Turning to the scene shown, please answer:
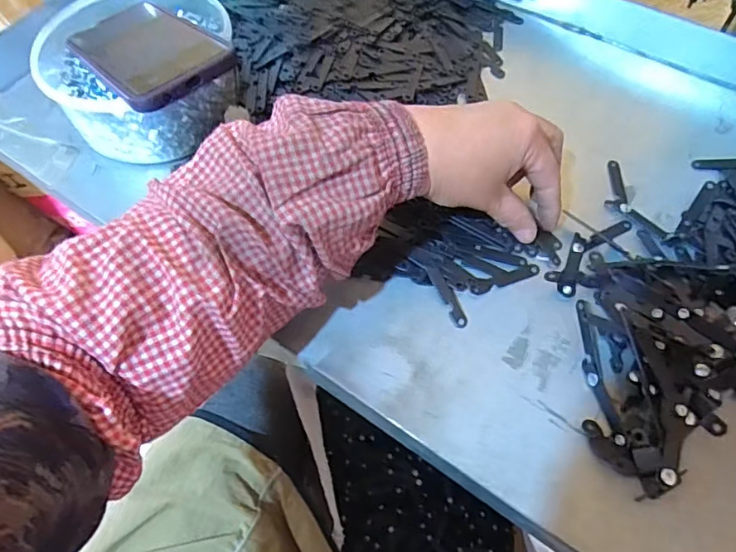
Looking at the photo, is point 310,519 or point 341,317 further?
point 310,519

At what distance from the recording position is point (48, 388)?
0.701 feet

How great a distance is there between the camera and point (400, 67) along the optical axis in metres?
0.445

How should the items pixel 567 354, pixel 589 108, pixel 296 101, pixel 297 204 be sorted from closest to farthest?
pixel 297 204, pixel 296 101, pixel 567 354, pixel 589 108

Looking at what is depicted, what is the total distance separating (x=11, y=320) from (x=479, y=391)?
0.248 m

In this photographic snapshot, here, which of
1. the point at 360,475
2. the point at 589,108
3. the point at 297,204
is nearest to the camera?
the point at 297,204

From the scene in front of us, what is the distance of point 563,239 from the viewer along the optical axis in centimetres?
36.9

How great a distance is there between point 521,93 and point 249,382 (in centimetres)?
36.9

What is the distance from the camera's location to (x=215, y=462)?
0.466 meters

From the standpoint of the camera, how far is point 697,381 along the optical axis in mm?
298

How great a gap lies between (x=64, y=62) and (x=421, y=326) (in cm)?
35.6

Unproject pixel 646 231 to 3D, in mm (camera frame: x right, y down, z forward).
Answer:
(198, -32, 370)

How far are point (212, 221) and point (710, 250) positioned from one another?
1.058 ft

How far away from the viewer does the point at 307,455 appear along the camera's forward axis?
48.5 cm

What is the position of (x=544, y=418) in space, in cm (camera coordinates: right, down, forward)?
(10.5, 8.5, 30.9)

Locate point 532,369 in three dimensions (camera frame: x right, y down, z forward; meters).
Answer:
(0.103, 0.058, 0.325)

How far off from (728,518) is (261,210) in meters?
0.298

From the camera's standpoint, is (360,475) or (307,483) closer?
(307,483)

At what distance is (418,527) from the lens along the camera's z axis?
0.622 m

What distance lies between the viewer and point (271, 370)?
1.718 feet

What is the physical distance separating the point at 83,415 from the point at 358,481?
492 millimetres

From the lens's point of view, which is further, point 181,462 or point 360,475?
point 360,475

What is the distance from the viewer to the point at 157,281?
250 millimetres
